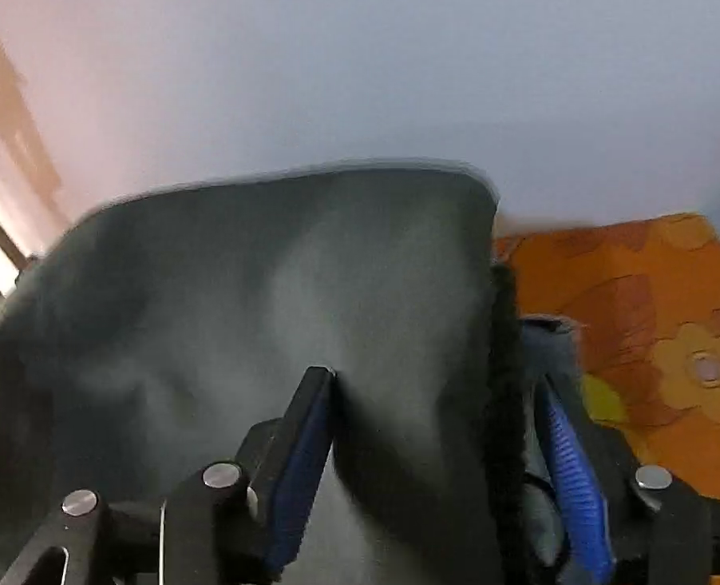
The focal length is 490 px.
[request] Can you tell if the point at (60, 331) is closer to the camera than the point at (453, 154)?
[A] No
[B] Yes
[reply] [B]
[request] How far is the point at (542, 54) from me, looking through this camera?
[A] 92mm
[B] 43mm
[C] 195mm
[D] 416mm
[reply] [C]
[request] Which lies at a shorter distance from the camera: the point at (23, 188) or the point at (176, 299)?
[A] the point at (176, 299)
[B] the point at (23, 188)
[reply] [A]
